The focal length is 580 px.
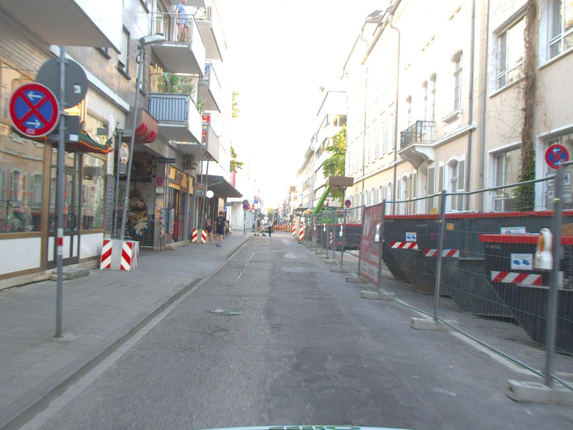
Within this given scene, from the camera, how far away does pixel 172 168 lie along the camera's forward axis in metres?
26.2

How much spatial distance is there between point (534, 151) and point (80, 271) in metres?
12.3

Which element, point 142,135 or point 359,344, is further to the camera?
point 142,135

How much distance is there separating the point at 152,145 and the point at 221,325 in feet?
41.2

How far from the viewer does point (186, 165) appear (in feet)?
97.1

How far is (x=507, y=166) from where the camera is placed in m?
18.7

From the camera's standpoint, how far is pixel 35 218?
11.5m

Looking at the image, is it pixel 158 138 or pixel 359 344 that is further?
pixel 158 138

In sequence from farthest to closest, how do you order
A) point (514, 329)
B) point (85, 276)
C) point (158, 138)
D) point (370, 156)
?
point (370, 156), point (158, 138), point (85, 276), point (514, 329)

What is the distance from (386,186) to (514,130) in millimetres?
19073

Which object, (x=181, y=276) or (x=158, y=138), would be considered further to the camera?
(x=158, y=138)

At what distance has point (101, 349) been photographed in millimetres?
6670

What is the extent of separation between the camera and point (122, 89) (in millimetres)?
16996

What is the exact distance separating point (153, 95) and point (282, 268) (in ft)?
24.7

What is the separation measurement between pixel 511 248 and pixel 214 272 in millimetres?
13203

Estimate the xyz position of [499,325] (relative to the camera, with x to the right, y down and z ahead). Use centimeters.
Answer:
(356, 176, 967)

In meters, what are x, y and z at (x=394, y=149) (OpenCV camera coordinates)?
(6.35, -3.70, 34.10)

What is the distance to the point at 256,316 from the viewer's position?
374 inches

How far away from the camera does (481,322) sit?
977cm

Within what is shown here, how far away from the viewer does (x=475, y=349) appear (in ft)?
23.5

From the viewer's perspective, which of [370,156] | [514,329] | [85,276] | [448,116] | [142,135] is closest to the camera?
[514,329]

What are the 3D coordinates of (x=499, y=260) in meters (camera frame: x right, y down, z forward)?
(2.47, 0.51, 6.74)

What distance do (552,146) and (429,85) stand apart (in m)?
14.3
